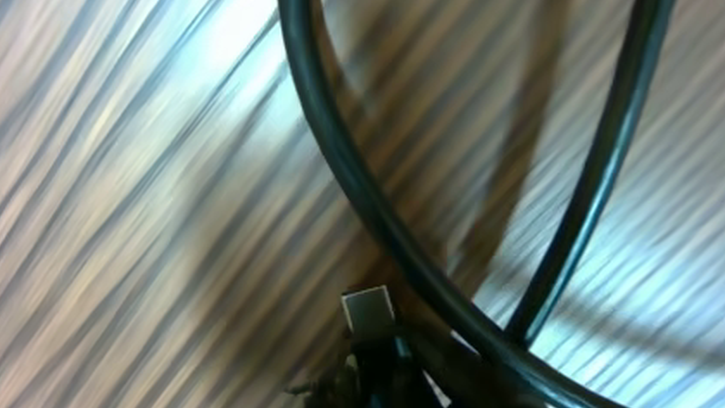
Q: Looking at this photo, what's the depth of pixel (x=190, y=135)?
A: 9.2 centimetres
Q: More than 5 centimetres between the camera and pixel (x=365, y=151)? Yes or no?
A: yes
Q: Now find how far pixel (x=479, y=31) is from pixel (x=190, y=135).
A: 4.9 centimetres
